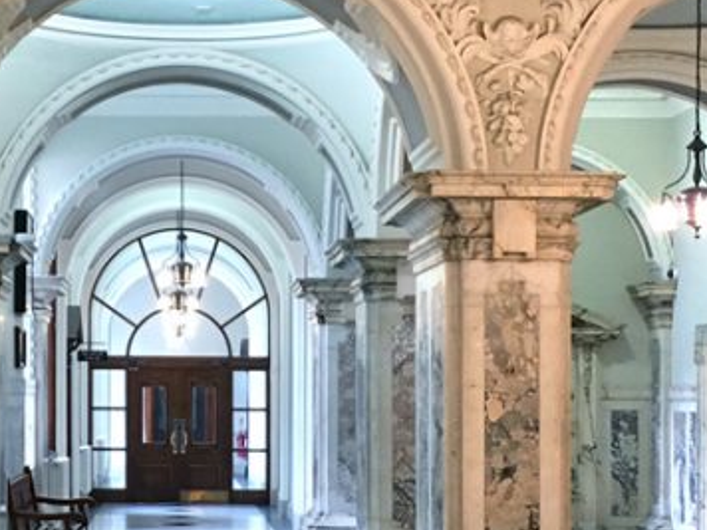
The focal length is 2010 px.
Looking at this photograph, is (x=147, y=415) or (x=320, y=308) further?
(x=147, y=415)

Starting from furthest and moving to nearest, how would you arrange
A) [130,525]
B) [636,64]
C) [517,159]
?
[130,525]
[636,64]
[517,159]

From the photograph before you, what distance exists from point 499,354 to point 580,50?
151cm

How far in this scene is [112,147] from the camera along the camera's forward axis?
1908cm

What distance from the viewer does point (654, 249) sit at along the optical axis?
19.1 meters

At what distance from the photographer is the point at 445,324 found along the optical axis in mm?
9885

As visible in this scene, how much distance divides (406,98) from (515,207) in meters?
1.13

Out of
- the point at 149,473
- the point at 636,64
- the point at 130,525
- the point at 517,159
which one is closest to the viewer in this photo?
the point at 517,159

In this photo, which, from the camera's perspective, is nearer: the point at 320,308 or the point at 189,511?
the point at 320,308

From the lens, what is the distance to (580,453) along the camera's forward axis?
65.5 feet

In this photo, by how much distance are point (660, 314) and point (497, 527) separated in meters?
9.99

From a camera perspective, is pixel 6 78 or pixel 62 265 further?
pixel 62 265

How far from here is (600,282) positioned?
65.6 ft

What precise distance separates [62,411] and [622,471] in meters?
8.55

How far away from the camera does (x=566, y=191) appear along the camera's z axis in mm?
9641

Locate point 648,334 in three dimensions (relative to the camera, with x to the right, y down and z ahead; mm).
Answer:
(2851, 673, 19835)

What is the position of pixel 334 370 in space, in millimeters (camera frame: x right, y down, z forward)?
(-171, 939, 18010)

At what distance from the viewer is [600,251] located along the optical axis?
65.5 feet

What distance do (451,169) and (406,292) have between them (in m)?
5.21

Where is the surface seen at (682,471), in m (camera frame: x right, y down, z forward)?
(2.93, 1.85, 18.30)

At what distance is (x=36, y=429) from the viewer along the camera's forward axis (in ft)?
71.7

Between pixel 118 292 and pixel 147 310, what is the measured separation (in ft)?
2.69

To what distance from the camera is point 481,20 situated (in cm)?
977
